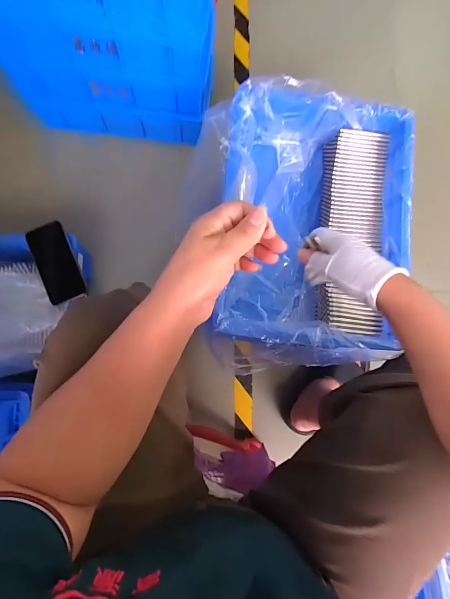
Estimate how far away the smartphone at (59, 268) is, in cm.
67.6
